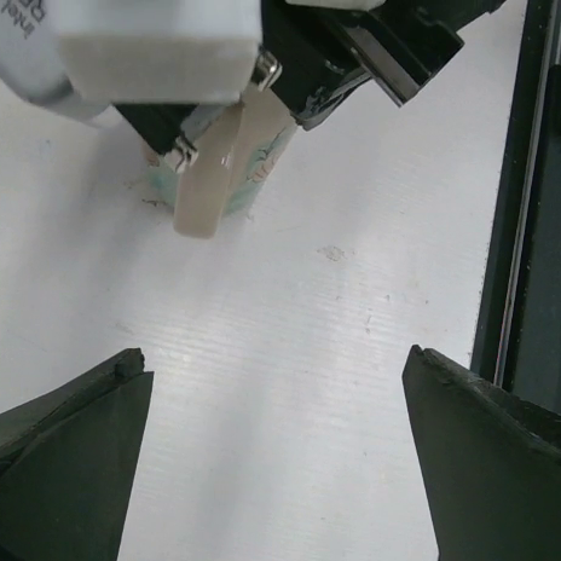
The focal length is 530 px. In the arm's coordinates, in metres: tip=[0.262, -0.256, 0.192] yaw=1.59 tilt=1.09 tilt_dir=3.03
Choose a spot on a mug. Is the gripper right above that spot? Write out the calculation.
Mug: at (241, 145)
Where the gripper would land: (207, 384)
Error right in the picture: about -0.003 m
Error up in the picture: about 0.090 m
Picture right, in the arm's axes = (cos(yaw), sin(yaw)) = (cos(1.59), sin(1.59)) = (-0.019, 1.000)
Picture up, in the arm's axes = (-sin(yaw), cos(yaw)) = (-1.000, -0.019)
Move = error right * picture right + error up * picture up = -0.003 * (-0.019, 1.000) + 0.090 * (-1.000, -0.019) = (-0.090, -0.005) m
New position = tip + move = (0.262, -0.256) + (-0.090, -0.005) = (0.172, -0.261) m
Length of the move = sqrt((-0.090)^2 + (-0.005)^2) = 0.090 m
Lined up (within 0.02 m)? 0.090 >= 0.02, so no
